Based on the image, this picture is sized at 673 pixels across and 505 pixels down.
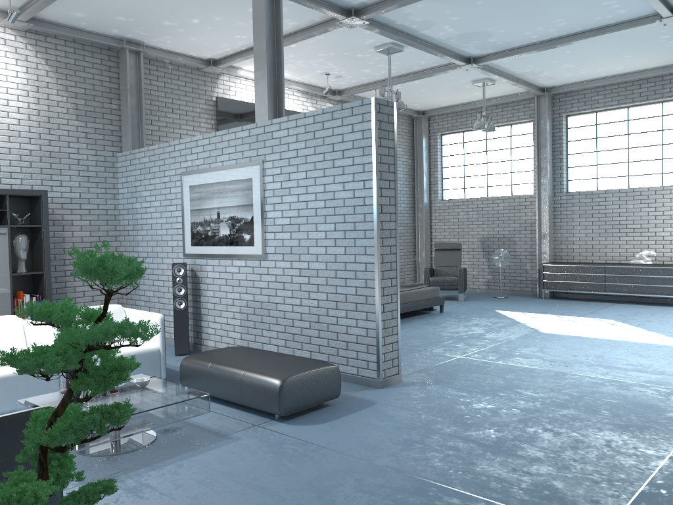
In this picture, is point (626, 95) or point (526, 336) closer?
point (526, 336)

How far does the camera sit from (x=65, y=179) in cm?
747

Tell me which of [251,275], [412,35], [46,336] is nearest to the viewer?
[46,336]

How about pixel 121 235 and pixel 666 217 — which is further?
pixel 666 217

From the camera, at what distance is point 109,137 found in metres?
7.90

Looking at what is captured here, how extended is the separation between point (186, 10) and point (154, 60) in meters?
1.78

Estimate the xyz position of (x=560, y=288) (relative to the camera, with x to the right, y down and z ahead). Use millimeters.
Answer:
(4135, 662, 10769)

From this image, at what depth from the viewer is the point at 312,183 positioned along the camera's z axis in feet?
18.0

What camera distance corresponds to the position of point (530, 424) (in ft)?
13.3

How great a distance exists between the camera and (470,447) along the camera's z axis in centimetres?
364

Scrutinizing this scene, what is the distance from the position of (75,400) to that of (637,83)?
10.9 metres

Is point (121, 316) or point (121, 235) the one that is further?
point (121, 235)

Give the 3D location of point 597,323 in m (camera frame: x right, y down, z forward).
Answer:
(3.63, 0.99, 8.12)

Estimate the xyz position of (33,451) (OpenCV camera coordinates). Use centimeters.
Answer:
(-93, 61, 180)

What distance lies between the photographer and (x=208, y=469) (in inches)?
134

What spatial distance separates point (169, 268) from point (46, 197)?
62.8 inches

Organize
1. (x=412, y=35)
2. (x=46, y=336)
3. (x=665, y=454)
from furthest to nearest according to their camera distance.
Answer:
(x=412, y=35)
(x=46, y=336)
(x=665, y=454)

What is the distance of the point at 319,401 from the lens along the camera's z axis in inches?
175

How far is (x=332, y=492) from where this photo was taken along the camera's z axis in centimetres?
306

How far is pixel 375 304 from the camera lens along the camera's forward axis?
5031mm

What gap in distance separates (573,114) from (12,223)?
9640 mm

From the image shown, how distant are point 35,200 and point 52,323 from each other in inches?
221

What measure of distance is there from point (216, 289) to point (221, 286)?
107mm
